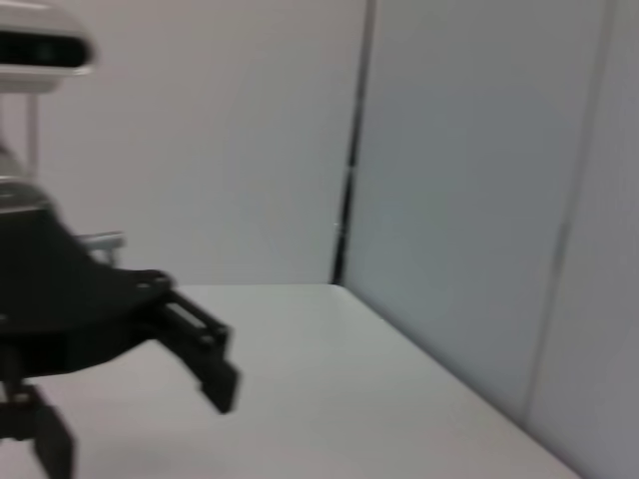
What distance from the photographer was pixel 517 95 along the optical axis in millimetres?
578

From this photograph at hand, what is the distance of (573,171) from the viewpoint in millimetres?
520

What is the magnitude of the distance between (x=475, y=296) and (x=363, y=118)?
33.2 cm

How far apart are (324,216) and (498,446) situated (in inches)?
17.28

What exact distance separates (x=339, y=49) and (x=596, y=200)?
44.3 centimetres

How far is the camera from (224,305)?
77.4 centimetres

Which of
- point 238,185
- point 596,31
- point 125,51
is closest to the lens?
point 596,31

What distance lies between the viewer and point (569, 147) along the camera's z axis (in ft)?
1.714

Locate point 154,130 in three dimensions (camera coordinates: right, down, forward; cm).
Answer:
(-21.2, -13.6, 74.8)

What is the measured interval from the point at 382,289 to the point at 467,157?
0.796ft

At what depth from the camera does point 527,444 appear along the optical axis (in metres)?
0.558

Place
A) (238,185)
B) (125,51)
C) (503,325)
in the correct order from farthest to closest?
1. (238,185)
2. (125,51)
3. (503,325)

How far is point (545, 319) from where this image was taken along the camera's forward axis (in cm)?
55.5

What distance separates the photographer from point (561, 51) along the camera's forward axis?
1.728 feet

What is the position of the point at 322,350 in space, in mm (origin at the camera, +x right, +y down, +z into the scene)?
(-4, 125, 687)

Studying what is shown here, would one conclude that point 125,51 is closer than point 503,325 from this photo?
No

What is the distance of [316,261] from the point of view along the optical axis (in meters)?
0.910

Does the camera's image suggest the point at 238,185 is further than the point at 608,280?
Yes

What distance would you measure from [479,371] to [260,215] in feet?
1.215

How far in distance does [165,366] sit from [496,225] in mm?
358

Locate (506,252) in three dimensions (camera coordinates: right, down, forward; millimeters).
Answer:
(177, 12, 597)

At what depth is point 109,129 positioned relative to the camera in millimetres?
726

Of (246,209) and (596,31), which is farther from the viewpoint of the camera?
(246,209)
